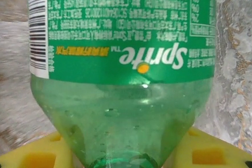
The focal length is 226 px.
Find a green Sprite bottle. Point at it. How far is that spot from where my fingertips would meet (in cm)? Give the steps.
Where the fingertips would meet: at (121, 138), depth ≈ 9.3 cm
Green Sprite bottle: at (121, 30), depth ≈ 5.6 cm
Ahead = object depth − fingertip depth = 5.6 − 9.3 = -3.7 cm
Right of the fingertips ≈ 0.0 cm
Down from the fingertips ≈ -4.1 cm
Distance = √(ahead² + right² + down²) = √((-3.7)² + 0.0² + (-4.1)²) = 5.5 cm
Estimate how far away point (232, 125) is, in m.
0.13
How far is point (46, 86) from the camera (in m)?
0.07
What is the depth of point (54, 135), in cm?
8.0
